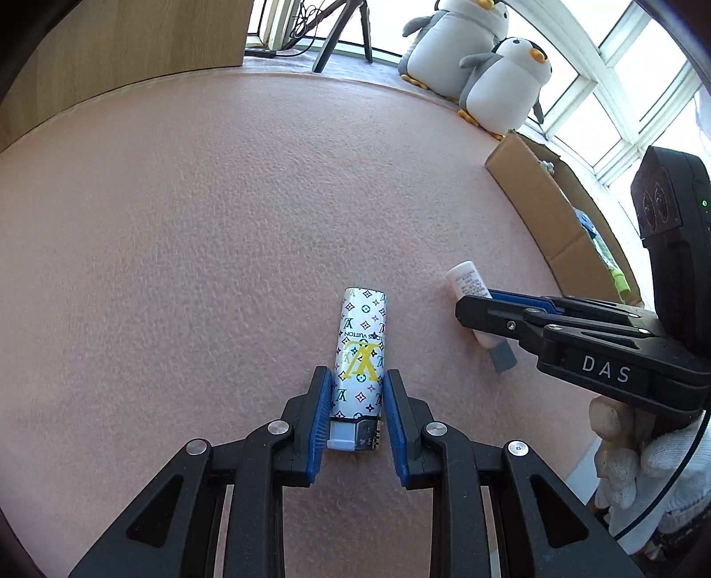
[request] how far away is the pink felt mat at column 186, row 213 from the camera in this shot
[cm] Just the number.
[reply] 14.1
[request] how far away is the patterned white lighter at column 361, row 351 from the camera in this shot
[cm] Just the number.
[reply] 12.8
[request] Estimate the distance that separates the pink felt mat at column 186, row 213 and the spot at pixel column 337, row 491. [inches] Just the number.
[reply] 7.0
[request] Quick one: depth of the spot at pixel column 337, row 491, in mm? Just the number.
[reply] 106
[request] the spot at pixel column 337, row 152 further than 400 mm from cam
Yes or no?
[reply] No
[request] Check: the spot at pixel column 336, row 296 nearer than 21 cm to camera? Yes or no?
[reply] Yes
